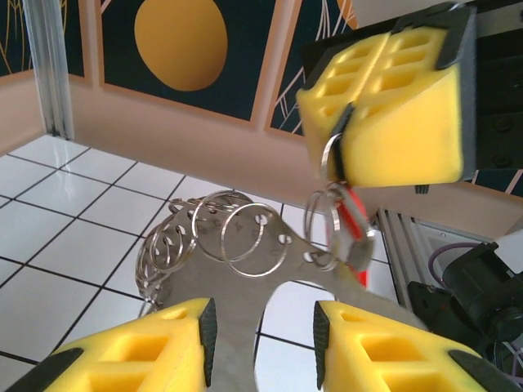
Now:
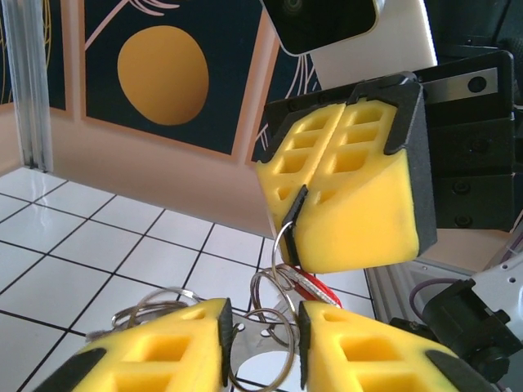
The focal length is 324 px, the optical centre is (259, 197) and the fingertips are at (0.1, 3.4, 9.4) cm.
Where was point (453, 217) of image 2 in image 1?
[491, 157]
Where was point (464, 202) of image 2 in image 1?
[504, 142]
